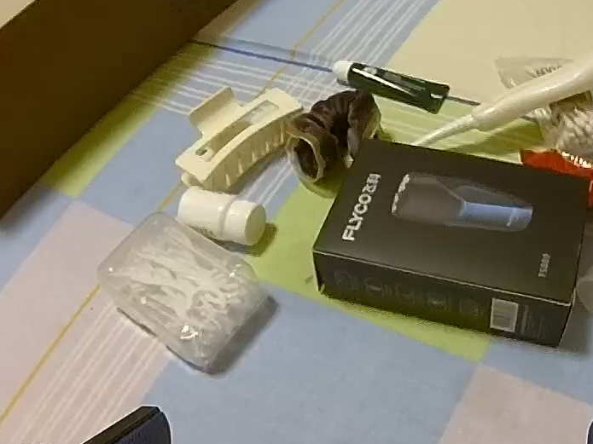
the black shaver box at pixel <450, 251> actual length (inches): 5
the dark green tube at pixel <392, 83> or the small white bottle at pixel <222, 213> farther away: dark green tube
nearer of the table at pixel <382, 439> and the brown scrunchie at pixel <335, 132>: table
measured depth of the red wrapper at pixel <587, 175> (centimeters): 31
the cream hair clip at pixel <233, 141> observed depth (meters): 0.36
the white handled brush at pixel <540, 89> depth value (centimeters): 35
